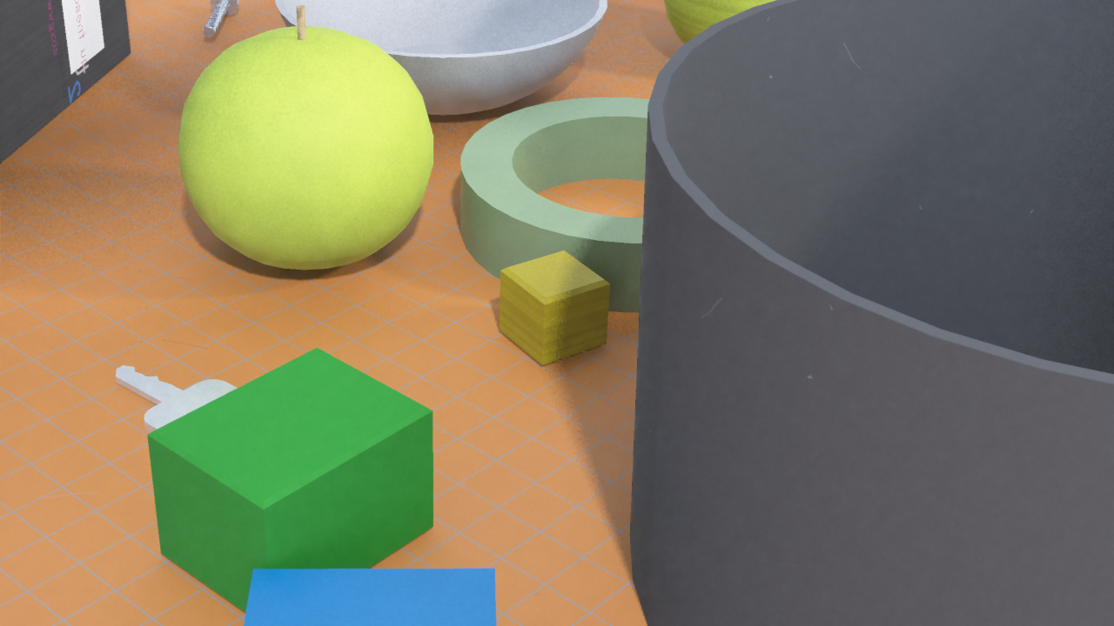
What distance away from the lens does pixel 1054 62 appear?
42.6 centimetres

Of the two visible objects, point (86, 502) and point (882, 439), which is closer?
point (882, 439)

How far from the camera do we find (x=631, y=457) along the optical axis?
0.43 m

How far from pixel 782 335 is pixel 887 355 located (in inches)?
0.89

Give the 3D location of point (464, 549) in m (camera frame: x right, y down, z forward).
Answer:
(-0.023, 0.058, 0.391)

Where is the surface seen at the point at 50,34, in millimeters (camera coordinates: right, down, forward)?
(-183, -101, 584)

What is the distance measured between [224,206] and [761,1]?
24.5 centimetres

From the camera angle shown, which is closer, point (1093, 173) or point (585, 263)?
point (1093, 173)

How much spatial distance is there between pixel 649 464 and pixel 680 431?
2.6 centimetres

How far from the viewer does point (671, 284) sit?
32.0cm

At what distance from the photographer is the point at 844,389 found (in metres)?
0.28

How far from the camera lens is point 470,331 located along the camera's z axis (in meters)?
0.48

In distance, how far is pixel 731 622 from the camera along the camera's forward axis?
32.8cm

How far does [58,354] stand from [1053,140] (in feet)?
0.93

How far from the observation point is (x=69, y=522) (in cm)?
39.4

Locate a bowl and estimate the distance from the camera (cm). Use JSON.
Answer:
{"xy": [466, 34], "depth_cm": 66.4}

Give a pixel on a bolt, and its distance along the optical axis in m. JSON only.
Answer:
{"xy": [218, 15], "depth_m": 0.672}

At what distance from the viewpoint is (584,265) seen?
1.535 ft
